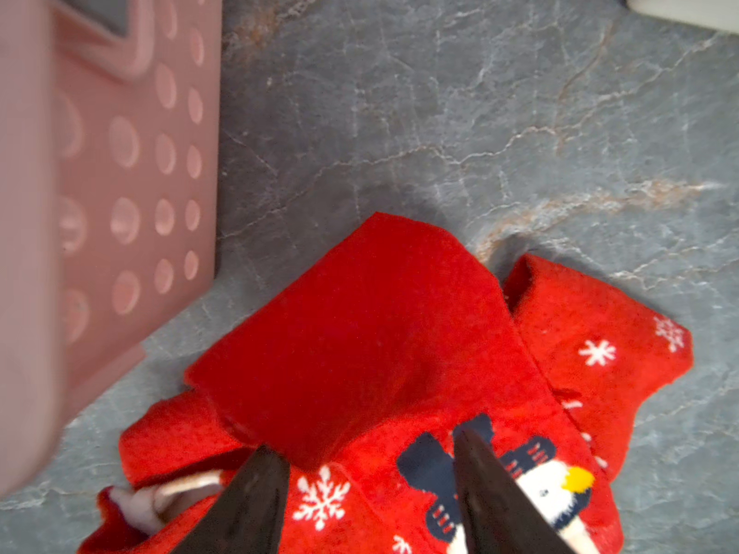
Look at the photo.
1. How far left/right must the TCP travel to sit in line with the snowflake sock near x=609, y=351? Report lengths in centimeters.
right 9.2 centimeters
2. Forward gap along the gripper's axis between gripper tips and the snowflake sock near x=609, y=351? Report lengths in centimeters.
3.0 centimeters
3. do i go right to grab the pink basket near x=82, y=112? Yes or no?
no
